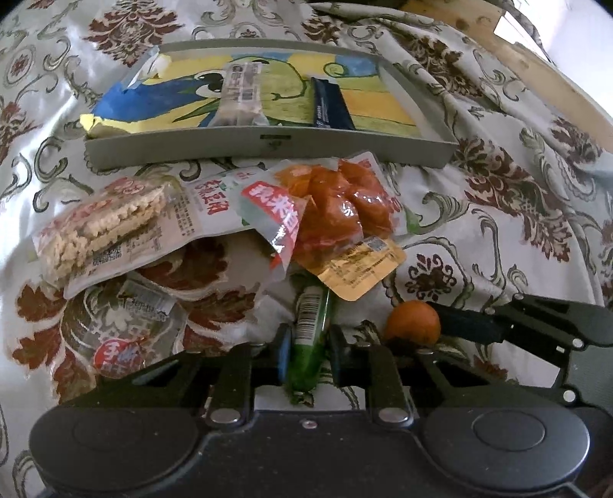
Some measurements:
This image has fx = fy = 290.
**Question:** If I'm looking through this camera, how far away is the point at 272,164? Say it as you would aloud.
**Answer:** twenty-three centimetres

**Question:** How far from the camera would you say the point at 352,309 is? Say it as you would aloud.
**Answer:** seventeen centimetres

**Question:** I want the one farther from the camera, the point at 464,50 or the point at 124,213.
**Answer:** the point at 464,50

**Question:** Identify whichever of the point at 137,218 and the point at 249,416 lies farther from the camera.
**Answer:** the point at 137,218

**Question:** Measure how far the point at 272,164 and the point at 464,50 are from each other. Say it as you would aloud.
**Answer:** thirty-nine centimetres

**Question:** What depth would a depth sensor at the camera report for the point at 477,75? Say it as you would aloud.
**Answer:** thirty-one centimetres

